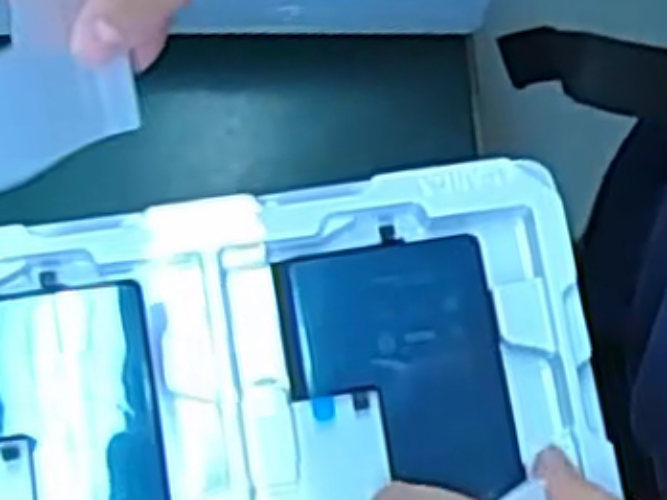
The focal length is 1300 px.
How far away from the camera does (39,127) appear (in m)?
0.353

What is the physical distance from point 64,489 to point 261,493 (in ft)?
0.190

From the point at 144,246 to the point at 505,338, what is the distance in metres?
0.113

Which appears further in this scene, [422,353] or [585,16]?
[585,16]

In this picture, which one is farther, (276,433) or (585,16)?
(585,16)

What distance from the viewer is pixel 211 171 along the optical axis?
58.1cm

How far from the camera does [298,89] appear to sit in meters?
0.587

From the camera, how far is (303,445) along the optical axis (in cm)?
39.1

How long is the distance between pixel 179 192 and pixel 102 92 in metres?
0.218

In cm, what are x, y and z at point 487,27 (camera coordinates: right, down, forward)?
(6.9, -10.0, 58.5)

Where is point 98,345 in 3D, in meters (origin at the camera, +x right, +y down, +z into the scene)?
(-0.071, 0.029, 0.391)

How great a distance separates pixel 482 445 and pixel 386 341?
0.137 feet

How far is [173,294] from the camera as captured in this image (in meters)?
0.397

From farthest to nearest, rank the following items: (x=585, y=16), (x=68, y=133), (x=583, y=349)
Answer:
1. (x=585, y=16)
2. (x=583, y=349)
3. (x=68, y=133)

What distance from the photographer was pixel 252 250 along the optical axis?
399 mm

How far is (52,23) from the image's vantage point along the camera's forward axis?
1.126 ft

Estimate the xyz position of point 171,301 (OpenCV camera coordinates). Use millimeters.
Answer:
(-49, 16, 397)

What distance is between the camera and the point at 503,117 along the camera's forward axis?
1.970 ft

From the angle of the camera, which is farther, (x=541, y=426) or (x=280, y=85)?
(x=280, y=85)

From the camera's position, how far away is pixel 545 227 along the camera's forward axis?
0.401m

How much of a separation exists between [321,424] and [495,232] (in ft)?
0.263

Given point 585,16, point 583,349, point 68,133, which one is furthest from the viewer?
point 585,16

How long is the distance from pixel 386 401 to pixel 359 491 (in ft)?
0.092
